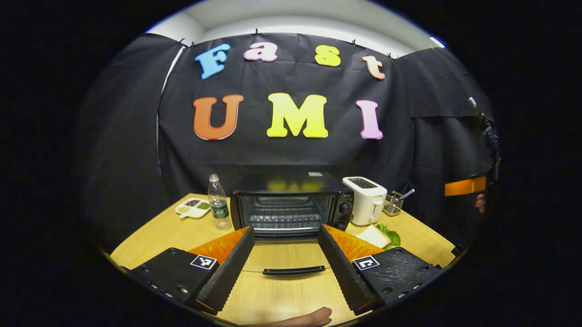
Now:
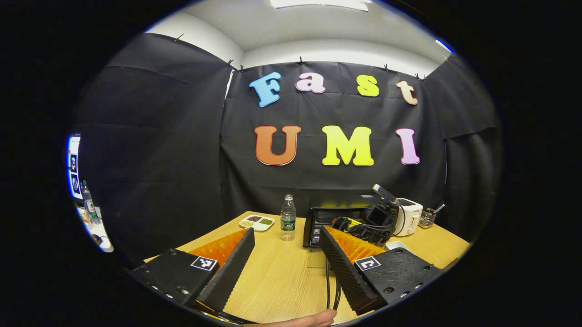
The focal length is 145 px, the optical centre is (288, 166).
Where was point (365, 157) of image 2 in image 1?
[318, 128]
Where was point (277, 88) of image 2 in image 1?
[223, 58]
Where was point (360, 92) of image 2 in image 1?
[318, 61]
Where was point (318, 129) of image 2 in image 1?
[263, 97]
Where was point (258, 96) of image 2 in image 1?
[201, 69]
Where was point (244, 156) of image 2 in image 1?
[182, 132]
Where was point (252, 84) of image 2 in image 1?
[198, 58]
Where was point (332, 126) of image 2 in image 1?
[280, 94]
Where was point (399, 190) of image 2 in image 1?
[358, 166]
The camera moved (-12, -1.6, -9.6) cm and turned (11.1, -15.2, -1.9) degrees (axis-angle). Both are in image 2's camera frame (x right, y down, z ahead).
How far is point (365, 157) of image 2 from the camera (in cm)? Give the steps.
Match in image 1: (318, 128)
Lens distortion: too large to triangulate
Estimated depth ≈ 83.7 cm
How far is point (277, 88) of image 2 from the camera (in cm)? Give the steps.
Match in image 1: (223, 58)
Lens distortion: too large to triangulate
Estimated depth ≈ 93.0 cm
